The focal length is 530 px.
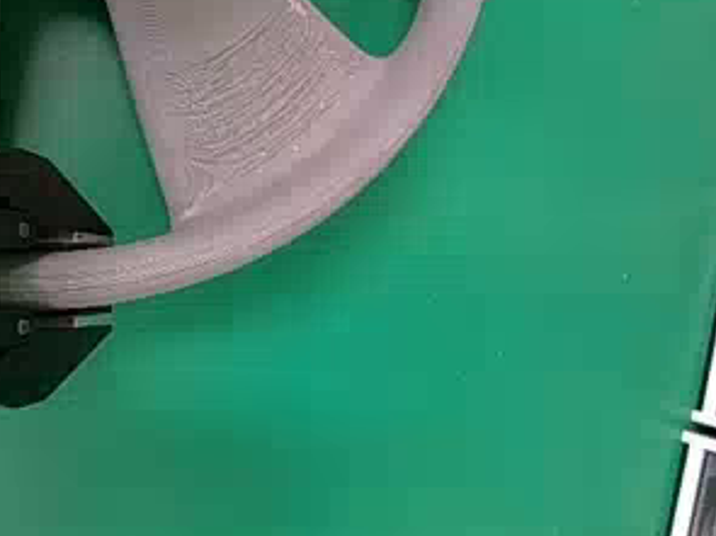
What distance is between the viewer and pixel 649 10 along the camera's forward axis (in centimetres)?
33.1

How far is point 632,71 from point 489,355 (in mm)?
197

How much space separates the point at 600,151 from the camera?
31.5 cm

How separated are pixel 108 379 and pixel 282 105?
0.373 ft

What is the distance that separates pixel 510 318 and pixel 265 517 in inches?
6.19

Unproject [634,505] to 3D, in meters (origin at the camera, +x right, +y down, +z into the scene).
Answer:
(0.179, 0.155, 0.347)

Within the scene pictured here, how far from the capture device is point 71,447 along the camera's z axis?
6.92 inches

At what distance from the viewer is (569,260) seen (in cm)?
30.4

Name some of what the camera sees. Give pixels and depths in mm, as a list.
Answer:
- wheel [268,166]: 158 mm

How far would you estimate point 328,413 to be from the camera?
0.226 metres

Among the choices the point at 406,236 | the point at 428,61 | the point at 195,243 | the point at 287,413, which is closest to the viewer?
the point at 195,243

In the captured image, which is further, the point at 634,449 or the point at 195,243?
the point at 634,449

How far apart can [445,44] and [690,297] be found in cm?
29.1

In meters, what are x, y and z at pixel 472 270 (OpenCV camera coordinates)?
(0.056, 0.001, 0.267)

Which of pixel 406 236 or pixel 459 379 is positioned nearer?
pixel 406 236

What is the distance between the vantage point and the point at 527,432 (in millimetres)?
292

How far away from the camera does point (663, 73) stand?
0.341m

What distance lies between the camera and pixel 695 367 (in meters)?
0.373
